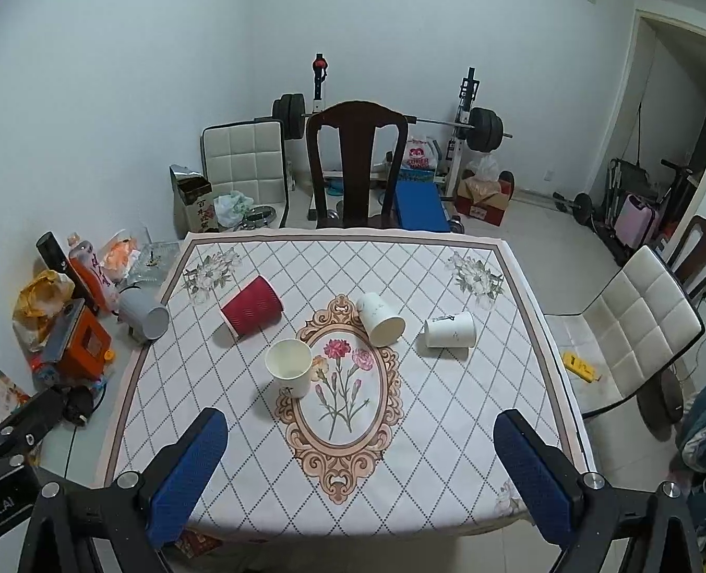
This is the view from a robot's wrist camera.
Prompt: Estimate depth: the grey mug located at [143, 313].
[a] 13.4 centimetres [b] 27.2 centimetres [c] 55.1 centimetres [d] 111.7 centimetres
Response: c

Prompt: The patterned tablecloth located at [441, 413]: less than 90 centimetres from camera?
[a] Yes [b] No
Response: a

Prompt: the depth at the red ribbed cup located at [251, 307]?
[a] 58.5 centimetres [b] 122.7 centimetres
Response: a

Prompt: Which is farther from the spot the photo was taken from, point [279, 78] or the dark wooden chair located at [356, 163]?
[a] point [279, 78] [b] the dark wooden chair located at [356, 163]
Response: a

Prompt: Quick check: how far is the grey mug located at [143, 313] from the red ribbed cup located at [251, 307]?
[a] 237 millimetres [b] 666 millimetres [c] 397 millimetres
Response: a

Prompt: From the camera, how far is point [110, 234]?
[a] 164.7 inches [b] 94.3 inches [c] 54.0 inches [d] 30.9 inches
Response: d

